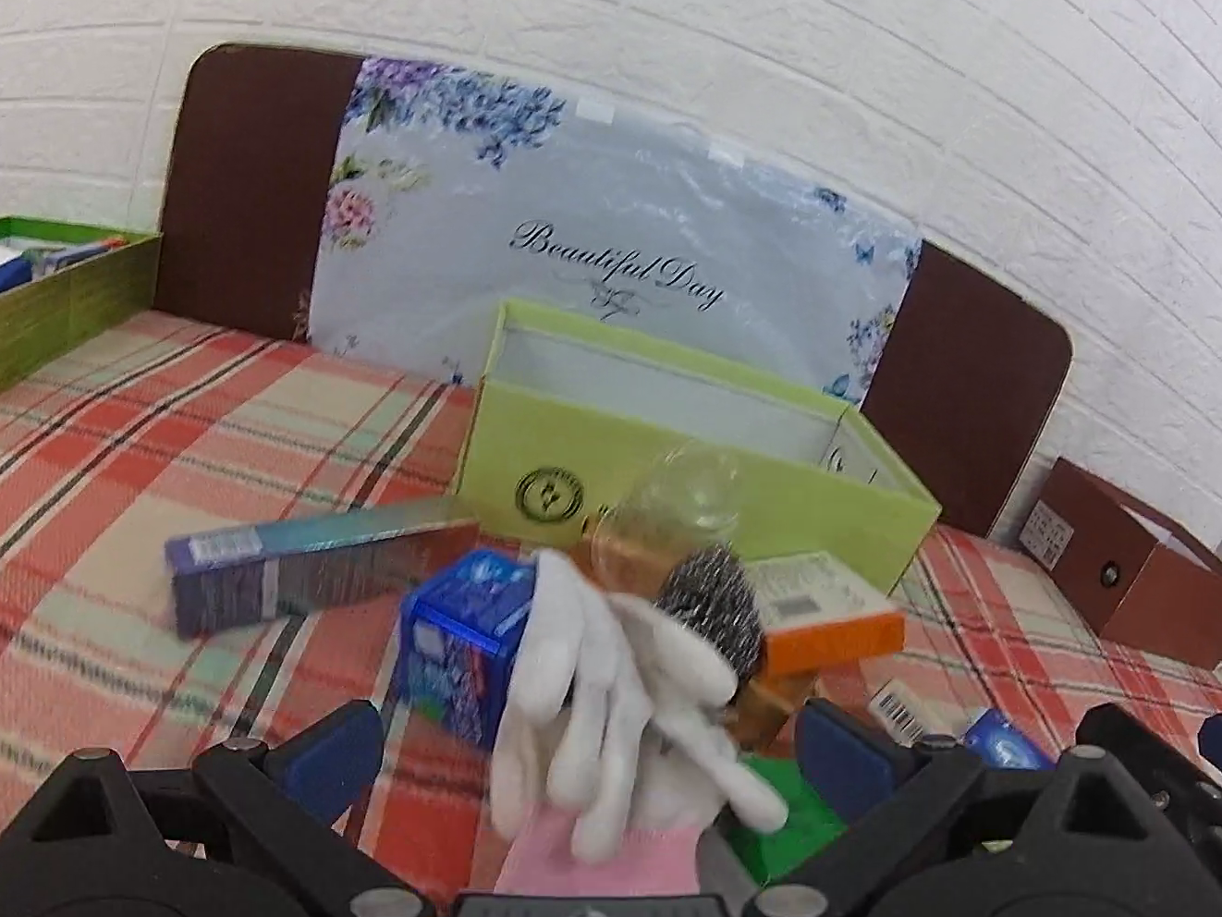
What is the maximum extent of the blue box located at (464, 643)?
about 2.7 inches
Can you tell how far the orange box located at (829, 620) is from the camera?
about 11.0 inches
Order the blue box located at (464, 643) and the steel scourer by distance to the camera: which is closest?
the blue box
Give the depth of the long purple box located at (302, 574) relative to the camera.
about 10.3 inches
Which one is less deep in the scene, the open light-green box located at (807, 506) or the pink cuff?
the pink cuff
